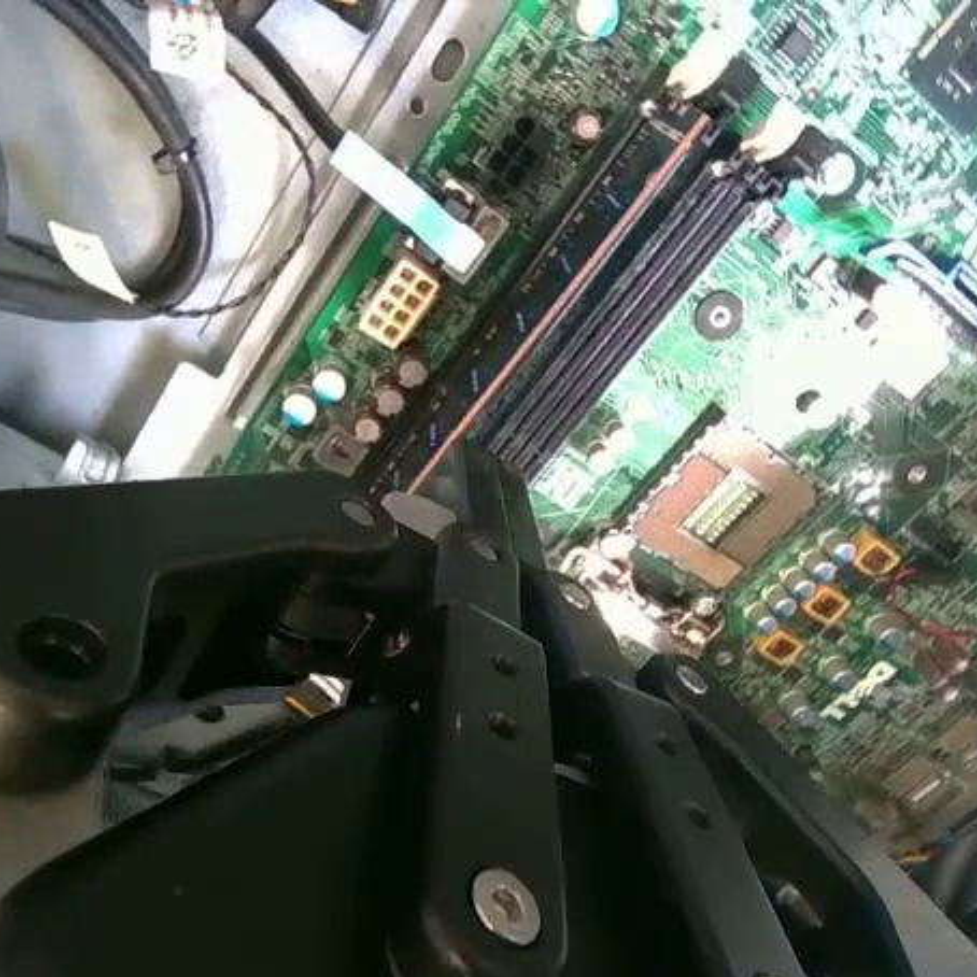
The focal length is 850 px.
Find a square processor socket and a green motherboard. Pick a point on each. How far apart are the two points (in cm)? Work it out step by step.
Square processor socket: at (732, 496), depth ≈ 22.8 cm
Green motherboard: at (823, 493), depth ≈ 22.7 cm
Offset in the image plane ≈ 2.4 cm
Depth offset = 22.8 − 22.7 = 0.1 cm
Total distance = √(offset in the image plane² + depth offset²) = √(2.4² + 0.1²) = 2.4 cm
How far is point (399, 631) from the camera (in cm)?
10.7
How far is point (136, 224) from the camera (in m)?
0.204
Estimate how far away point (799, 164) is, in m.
0.171
